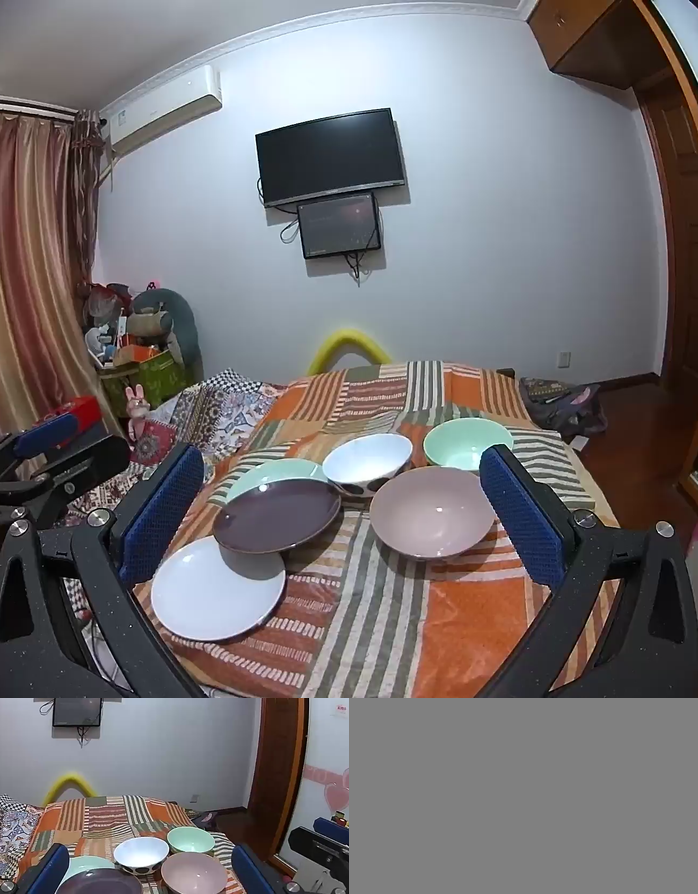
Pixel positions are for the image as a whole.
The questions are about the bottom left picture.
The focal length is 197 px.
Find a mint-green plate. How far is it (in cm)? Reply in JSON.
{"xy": [87, 863], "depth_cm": 48.9}
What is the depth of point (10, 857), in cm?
60.2
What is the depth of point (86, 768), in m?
1.64
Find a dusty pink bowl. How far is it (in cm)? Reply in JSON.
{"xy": [194, 879], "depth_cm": 45.7}
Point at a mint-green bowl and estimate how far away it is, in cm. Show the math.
Position in the image: (191, 840)
Edges: (166, 838), (214, 842)
Size in pixels = sqrt((214 - 166)^2 + (842 - 838)^2) = 48 px
Physical size: about 14.8 cm
Depth = focal length * physical size / size in pixels = 197 * 14.8 / 48 = 60.7 cm
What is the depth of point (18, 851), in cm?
65.5
